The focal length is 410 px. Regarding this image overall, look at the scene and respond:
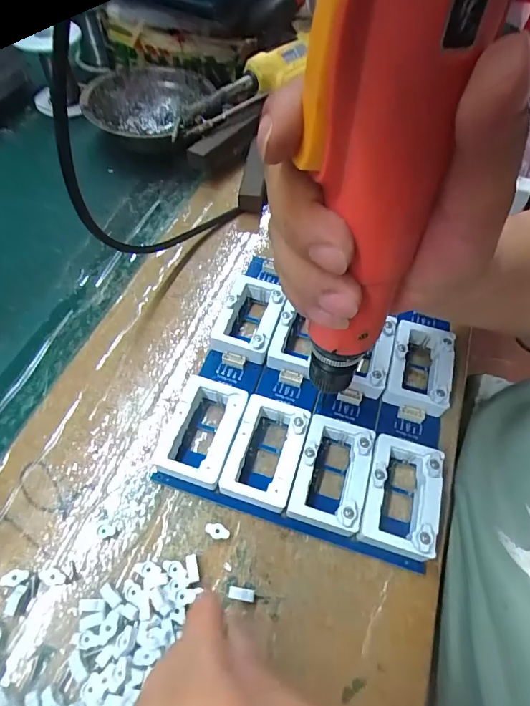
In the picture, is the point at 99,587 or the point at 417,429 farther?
the point at 417,429

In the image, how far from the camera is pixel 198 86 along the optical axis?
42.5 cm

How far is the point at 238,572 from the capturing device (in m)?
0.226

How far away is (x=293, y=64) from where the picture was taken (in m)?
0.398

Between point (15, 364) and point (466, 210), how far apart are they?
0.946 feet

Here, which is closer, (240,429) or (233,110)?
(240,429)

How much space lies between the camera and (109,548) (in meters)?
0.228

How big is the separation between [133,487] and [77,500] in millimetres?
32

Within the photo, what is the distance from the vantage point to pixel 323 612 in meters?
0.219

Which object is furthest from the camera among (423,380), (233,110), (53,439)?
(233,110)

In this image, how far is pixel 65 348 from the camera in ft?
0.971

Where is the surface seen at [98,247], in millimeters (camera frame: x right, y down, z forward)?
(-140, -89, 350)

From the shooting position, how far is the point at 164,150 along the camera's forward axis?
1.290 ft

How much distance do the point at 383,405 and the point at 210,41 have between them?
393mm

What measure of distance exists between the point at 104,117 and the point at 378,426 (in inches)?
15.61

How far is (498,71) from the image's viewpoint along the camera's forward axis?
0.334 ft

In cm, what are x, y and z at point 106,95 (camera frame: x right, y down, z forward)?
(-16.0, -25.9, 41.8)

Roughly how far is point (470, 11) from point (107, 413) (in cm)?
25.6

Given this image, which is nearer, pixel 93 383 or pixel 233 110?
pixel 93 383

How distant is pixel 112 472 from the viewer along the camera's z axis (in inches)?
9.80

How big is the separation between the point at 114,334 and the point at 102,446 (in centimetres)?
8.5

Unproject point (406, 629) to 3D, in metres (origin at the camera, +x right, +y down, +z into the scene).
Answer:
(0.073, 0.143, 0.214)

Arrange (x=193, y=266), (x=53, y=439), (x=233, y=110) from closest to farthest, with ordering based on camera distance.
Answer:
(x=53, y=439), (x=193, y=266), (x=233, y=110)
